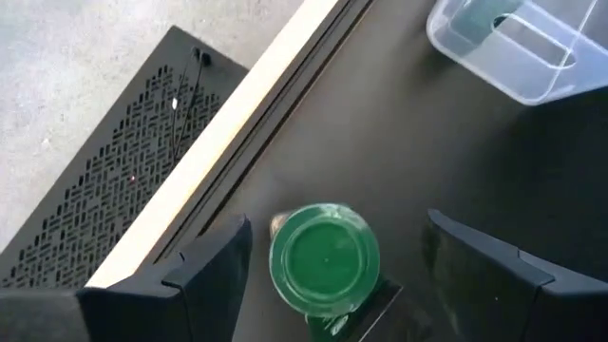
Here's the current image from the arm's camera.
Would a 20 millimetres slot accommodate the green-lidded jar @ (324, 248) widthwise?
Answer: No
What depth would a depth sensor at the camera report for the green-lidded jar @ (324, 248), in mm? Roughly is fine. Leave out the unit.
Answer: 123
